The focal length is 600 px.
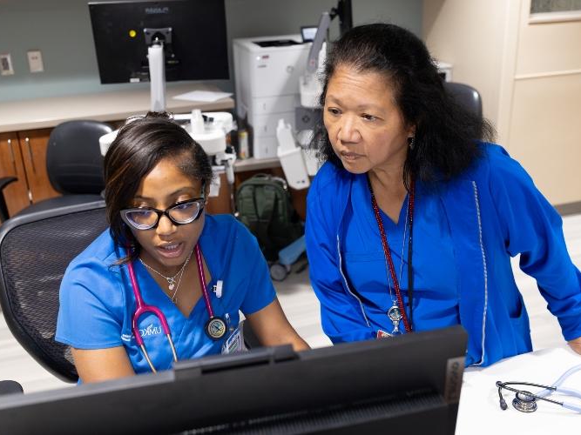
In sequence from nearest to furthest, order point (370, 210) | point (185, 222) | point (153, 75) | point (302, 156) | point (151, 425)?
point (151, 425)
point (185, 222)
point (370, 210)
point (153, 75)
point (302, 156)

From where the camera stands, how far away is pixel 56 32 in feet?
10.9

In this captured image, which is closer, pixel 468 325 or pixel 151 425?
pixel 151 425

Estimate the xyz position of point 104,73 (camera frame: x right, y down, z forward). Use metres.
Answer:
(-0.79, -0.61, 2.55)

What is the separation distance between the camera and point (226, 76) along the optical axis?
103 inches

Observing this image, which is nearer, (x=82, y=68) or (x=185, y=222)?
(x=185, y=222)

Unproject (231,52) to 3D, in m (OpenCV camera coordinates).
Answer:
(-0.35, -0.98, 3.55)

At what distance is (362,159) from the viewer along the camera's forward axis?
1.21m

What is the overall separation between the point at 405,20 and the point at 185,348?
312cm

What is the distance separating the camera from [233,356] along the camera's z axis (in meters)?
0.57

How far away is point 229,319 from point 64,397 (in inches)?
31.2

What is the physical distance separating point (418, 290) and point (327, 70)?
1.73 feet

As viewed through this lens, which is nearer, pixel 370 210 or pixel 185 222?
pixel 185 222

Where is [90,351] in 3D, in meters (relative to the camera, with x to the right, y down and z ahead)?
(-0.39, 0.26, 1.16)

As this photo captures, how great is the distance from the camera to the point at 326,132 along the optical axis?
4.59ft

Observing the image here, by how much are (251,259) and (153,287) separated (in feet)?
0.79

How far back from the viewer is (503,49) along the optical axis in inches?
121

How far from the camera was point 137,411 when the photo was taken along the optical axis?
1.84ft

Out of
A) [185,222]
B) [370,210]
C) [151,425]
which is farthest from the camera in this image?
[370,210]

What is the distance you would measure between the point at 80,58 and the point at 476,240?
282 centimetres

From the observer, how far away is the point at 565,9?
3.19 m

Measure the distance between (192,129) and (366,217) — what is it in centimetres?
111

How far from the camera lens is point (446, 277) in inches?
51.7
